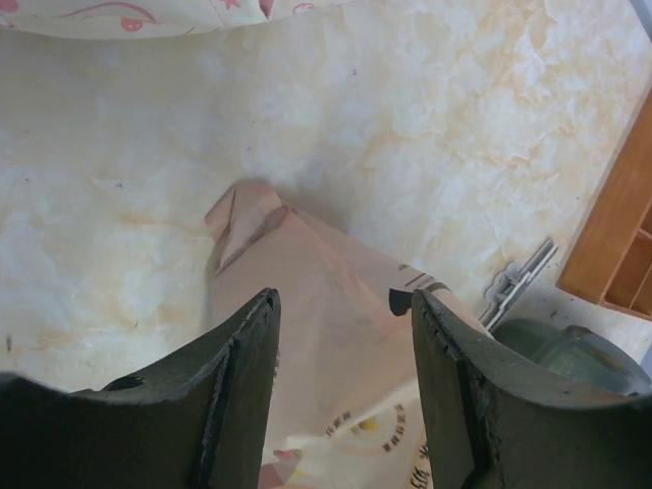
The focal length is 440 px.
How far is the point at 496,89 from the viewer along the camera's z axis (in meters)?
0.33

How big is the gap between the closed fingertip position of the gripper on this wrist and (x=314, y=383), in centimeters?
6.2

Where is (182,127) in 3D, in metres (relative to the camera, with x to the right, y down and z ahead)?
(-0.071, -0.058, 0.222)

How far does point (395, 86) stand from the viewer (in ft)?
0.91

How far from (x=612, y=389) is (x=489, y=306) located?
0.402ft

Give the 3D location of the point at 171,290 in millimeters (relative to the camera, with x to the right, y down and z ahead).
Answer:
(-86, 26, 248)

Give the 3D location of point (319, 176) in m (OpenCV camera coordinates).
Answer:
(-0.004, -0.042, 0.272)

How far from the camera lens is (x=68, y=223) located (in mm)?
210

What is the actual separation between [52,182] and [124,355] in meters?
0.10

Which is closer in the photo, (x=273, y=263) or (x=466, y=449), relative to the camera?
(x=466, y=449)

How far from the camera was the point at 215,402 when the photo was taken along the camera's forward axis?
0.07 meters

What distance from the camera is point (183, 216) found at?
9.35 inches

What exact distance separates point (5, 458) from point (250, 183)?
22.1 cm

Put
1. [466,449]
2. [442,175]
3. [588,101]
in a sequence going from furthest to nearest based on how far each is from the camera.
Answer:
[588,101] → [442,175] → [466,449]

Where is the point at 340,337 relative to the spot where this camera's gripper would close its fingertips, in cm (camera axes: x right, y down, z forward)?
(0.0, 2.2, 4.9)

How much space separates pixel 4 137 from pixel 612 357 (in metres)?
0.48

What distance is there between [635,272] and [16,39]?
0.59 m

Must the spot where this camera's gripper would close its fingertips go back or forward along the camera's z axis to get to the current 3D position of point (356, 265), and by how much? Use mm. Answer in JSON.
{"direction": "forward", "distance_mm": 69}

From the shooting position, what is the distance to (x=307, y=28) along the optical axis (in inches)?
9.28

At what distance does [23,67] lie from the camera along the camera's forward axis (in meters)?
0.18

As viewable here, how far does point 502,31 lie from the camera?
12.15 inches

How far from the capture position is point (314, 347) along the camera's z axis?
20.0cm

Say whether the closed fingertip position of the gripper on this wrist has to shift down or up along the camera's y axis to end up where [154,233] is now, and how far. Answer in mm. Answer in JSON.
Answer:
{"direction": "up", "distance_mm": 25}

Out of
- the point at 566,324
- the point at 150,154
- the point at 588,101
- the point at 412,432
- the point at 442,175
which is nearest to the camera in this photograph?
the point at 412,432

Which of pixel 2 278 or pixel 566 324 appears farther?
pixel 566 324

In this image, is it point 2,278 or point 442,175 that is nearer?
point 2,278

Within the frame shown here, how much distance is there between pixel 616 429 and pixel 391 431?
158 mm
